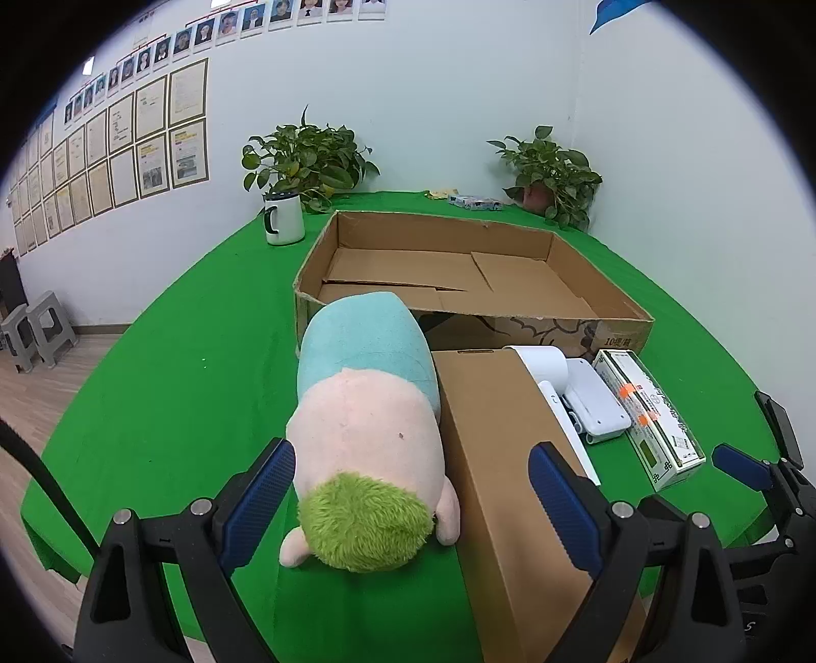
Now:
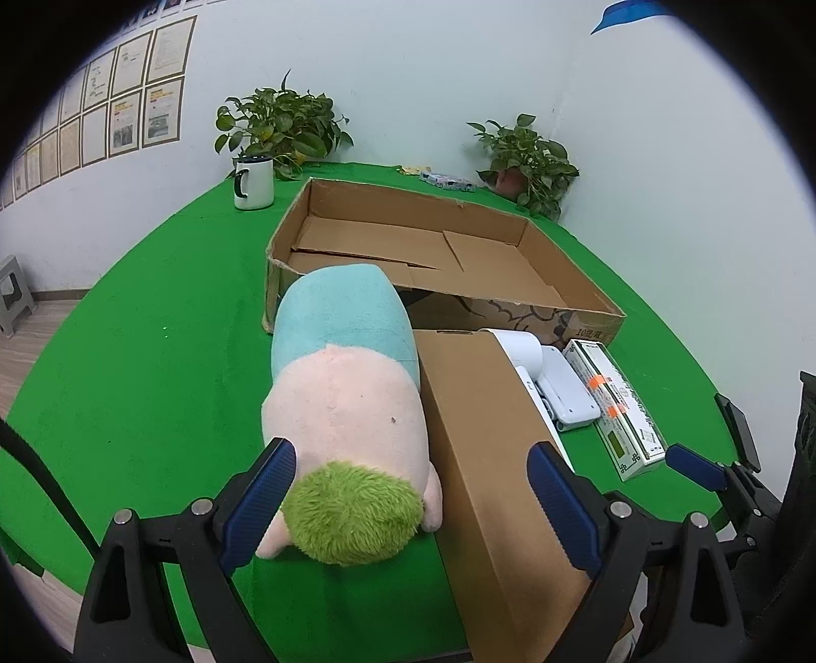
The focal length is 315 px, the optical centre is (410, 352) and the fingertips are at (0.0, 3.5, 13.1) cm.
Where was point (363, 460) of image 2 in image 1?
[370, 472]
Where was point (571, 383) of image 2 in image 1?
[601, 394]
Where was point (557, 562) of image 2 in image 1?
[568, 568]
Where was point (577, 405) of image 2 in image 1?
[605, 416]
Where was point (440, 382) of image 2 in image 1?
[459, 401]
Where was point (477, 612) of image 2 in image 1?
[491, 622]
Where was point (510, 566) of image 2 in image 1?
[525, 576]
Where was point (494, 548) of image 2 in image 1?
[506, 557]
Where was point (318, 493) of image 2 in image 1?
[328, 501]
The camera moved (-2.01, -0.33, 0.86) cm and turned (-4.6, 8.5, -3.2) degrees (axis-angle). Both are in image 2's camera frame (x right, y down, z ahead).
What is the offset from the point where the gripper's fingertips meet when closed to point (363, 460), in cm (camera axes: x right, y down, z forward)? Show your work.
Match in image 1: (370, 472)
Lens distortion: small
Without the rotation = (370, 472) rotated by (4.6, -8.5, 3.2) degrees = (317, 443)
Shift in x = 317 − 363 = -46 px
Pixels from centre = 317 − 410 = -93 px
Depth = (focal length × move right − pixels from centre × move ahead) / shift = (315 × (-2.01) − (-93) × 0.86) / (-46) = (-633.15 − (-79.98)) / (-46) = -553.17 / (-46) = 12.0 cm
Right of the camera ≈ -1.9 cm
Down from the camera ≈ 4.3 cm
From the fingertips = (right, down, depth) − fingertips = (-1.9, 4.3, 12.0) − (0.0, 3.5, 13.1) = (-1.9, 0.8, -1.1) cm
Would closing now pinch that exact spot? yes
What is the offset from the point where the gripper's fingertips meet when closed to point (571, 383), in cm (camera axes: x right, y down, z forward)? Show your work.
Match in image 1: (601, 394)
Lens distortion: too large to triangulate
Depth by eye ≈ 29.9 cm
Right of the camera ≈ 17.0 cm
Down from the camera ≈ 3.3 cm
From the fingertips = (right, down, depth) − fingertips = (17.0, 3.3, 29.9) − (0.0, 3.5, 13.1) = (17.0, -0.2, 16.8) cm
Would closing now pinch that exact spot? no
